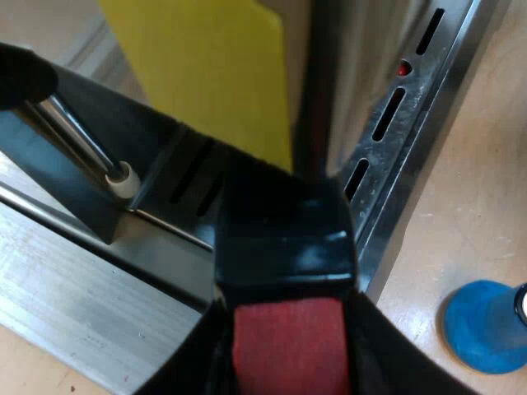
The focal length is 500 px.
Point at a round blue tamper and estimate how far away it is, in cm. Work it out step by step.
Pixel: (483, 318)
Edge pixels: (485, 281), (485, 372)
Size in pixels = 372 - 281 = 91 px
Real size ≈ 4.9 cm
Depth = focal length × real size / size in pixels = 500 × 4.9 / 91 = 26.9 cm
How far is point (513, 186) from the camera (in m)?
0.32
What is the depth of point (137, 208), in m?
0.26
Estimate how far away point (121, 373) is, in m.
0.23
